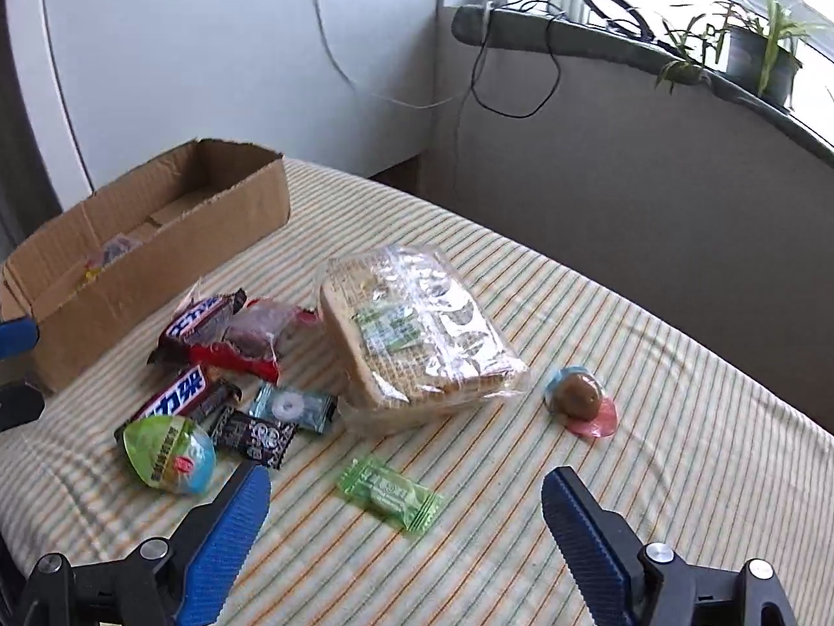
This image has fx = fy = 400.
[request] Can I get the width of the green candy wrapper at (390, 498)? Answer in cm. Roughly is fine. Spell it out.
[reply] two centimetres
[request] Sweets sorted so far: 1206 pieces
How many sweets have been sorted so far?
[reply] So far, 1206 pieces have been sorted.
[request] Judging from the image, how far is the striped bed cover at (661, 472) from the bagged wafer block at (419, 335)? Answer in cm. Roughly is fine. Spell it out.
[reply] sixteen centimetres
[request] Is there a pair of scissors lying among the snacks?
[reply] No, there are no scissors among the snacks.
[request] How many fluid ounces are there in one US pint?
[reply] There are 16 US fluid ounces in one US pint.
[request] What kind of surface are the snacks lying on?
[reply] A striped cloth
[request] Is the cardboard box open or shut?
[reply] Open
